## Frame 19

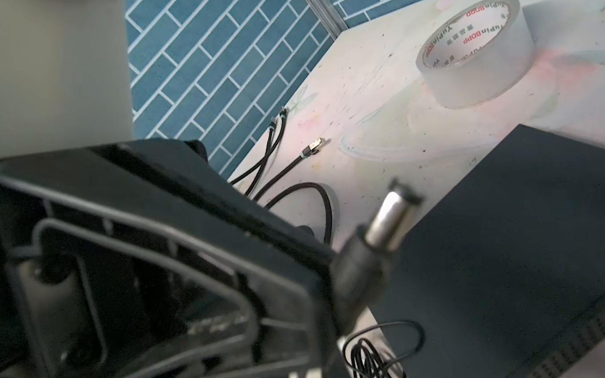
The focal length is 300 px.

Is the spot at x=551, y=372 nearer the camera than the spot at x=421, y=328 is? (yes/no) yes
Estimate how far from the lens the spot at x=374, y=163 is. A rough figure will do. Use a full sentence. Judging by eye, the spot at x=374, y=163 is 34 centimeters from the camera.
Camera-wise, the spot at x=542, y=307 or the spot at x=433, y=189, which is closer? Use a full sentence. The spot at x=542, y=307 and the spot at x=433, y=189 differ in depth, and the closer of them is the spot at x=542, y=307.
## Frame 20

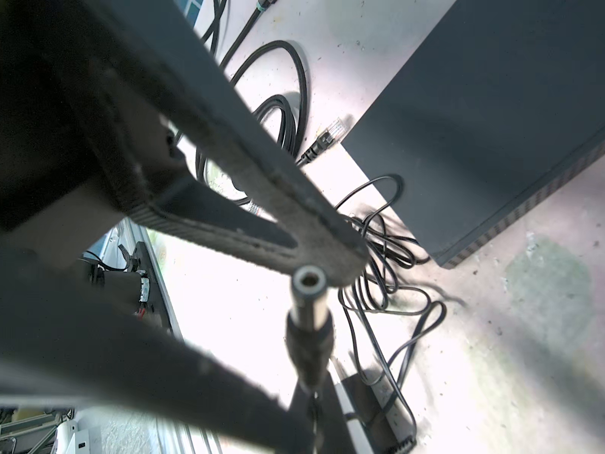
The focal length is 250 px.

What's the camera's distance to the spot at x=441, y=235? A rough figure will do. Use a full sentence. The spot at x=441, y=235 has a depth from the camera of 13 centimeters.
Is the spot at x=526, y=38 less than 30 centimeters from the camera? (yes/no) yes
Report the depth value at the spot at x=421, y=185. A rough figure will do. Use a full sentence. The spot at x=421, y=185 appears at a camera distance of 14 centimeters.
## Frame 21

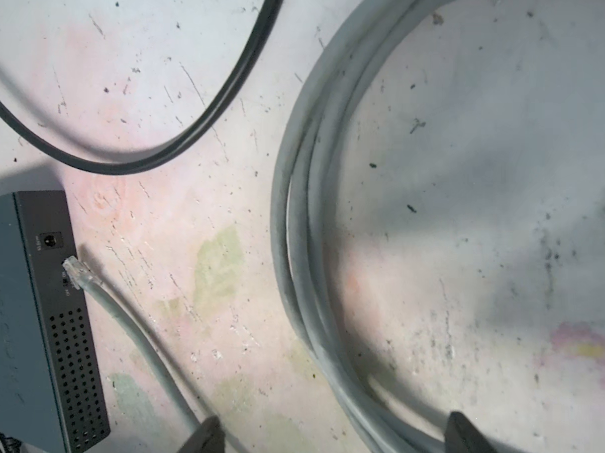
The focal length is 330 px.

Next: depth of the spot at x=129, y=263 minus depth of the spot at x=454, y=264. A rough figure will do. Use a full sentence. The difference in camera distance, the spot at x=129, y=263 minus the spot at x=454, y=264, is 9 centimeters.
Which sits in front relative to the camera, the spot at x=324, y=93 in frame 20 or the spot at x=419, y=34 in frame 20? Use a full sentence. Between the spot at x=324, y=93 in frame 20 and the spot at x=419, y=34 in frame 20, the lens is nearest to the spot at x=419, y=34 in frame 20.
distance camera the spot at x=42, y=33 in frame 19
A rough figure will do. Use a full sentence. The spot at x=42, y=33 in frame 19 sits 8 centimeters from the camera.
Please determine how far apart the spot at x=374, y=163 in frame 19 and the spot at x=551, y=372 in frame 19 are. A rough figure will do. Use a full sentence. Measured point to point, the spot at x=374, y=163 in frame 19 and the spot at x=551, y=372 in frame 19 are 23 centimeters apart.
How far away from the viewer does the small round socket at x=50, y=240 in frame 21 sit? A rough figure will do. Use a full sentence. The distance from the camera to the small round socket at x=50, y=240 in frame 21 is 22 centimeters.
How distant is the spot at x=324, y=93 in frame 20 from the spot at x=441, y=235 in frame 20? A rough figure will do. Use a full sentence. The distance of the spot at x=441, y=235 in frame 20 from the spot at x=324, y=93 in frame 20 is about 17 centimeters.
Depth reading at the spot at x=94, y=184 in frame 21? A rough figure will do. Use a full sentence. The camera is separated from the spot at x=94, y=184 in frame 21 by 22 centimeters.
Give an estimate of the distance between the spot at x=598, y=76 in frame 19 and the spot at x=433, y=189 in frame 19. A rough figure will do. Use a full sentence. As the crow flies, the spot at x=598, y=76 in frame 19 to the spot at x=433, y=189 in frame 19 is 14 centimeters.
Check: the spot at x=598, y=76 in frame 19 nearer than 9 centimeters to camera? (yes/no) no
